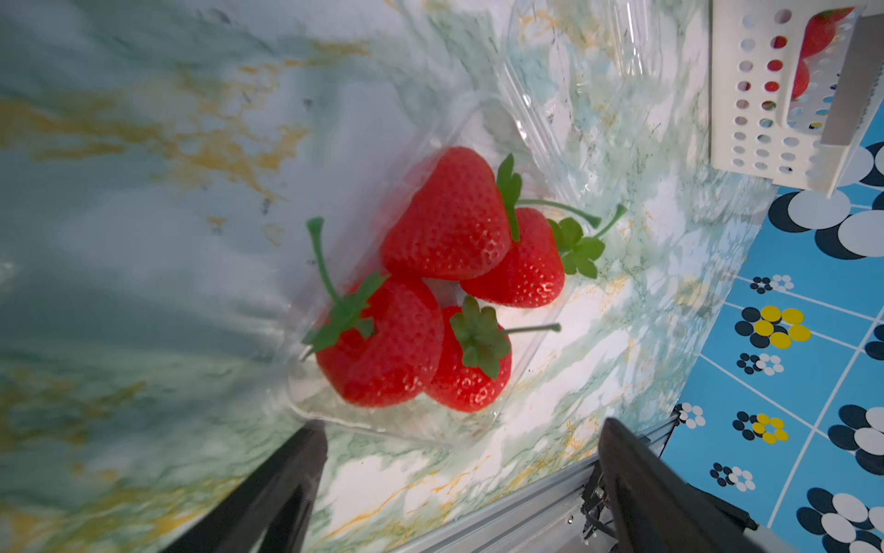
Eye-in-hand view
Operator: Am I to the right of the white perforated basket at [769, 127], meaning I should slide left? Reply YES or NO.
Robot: NO
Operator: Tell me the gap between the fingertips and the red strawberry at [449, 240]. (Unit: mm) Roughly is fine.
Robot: 56
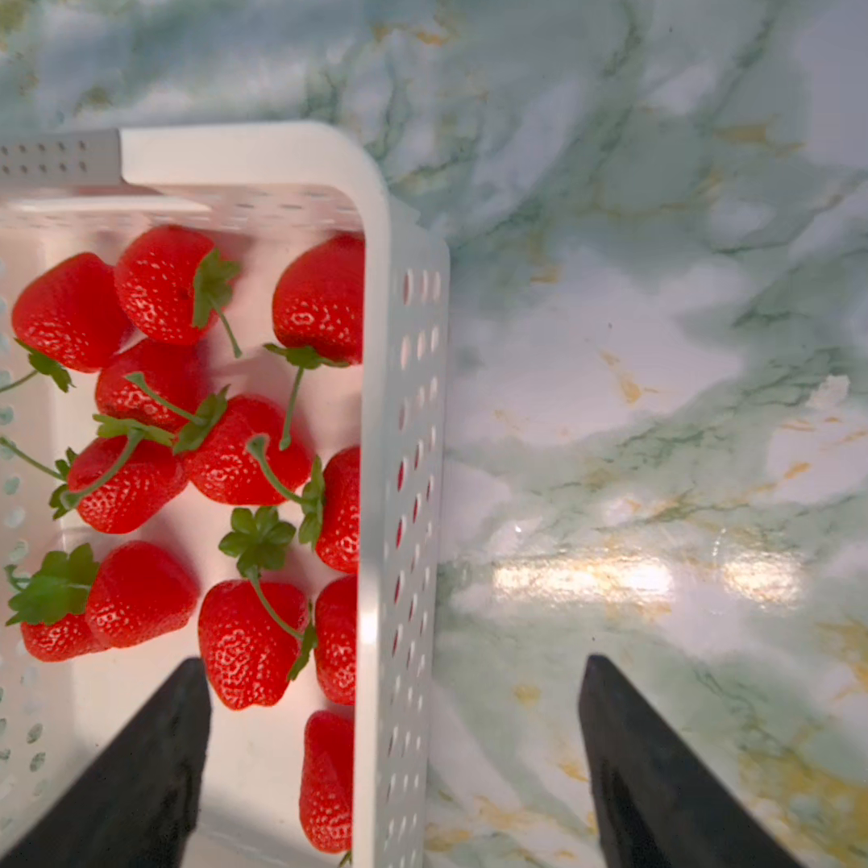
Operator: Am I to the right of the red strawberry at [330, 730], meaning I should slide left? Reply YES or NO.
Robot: YES
